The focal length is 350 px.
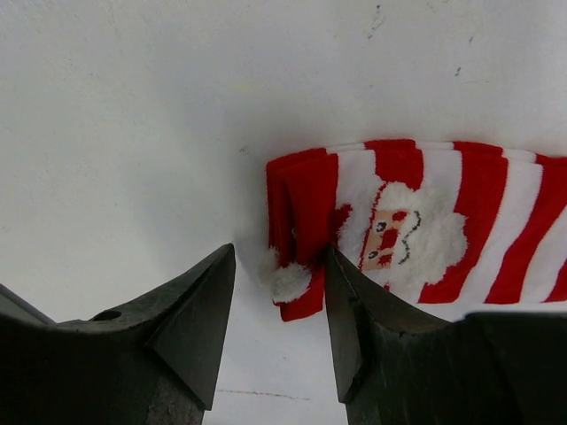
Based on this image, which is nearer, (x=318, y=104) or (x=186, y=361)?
(x=186, y=361)

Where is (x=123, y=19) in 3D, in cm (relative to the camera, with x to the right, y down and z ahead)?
(-5.1, -5.8, 10.5)

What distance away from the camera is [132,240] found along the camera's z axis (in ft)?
0.505

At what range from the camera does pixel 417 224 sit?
14.6cm

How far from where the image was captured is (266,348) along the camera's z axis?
0.205 m

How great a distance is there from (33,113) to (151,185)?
46 mm

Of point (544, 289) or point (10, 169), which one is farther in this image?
point (544, 289)

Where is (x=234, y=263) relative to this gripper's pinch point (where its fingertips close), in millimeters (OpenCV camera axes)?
(-19, 4, 2)

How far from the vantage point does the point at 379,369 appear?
5.4cm

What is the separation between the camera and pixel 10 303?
0.567 ft

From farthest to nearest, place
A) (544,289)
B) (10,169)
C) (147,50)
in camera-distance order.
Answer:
(544,289) → (10,169) → (147,50)

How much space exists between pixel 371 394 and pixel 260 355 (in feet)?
0.524

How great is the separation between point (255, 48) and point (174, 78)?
1.14 inches

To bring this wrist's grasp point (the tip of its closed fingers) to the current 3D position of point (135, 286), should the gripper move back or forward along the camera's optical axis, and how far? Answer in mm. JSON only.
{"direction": "forward", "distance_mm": 21}

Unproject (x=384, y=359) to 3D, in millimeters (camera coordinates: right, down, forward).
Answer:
(14, 22, 52)

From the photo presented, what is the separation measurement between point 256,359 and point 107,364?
0.174m

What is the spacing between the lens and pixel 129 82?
11.5 cm

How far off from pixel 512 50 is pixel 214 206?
12.2 centimetres

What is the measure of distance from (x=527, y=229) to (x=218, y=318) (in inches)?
5.11

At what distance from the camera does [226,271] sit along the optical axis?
13.2cm

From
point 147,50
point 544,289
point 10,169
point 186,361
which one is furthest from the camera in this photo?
point 544,289

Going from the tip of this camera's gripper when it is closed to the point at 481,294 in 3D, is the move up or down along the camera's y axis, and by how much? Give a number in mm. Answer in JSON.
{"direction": "down", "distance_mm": 22}

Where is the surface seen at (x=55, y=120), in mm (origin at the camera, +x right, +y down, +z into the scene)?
(-83, -32, 121)

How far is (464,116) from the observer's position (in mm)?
128

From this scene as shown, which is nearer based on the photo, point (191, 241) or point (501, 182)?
point (501, 182)

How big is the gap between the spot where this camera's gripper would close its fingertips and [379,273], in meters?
0.049

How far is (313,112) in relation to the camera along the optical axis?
125 millimetres
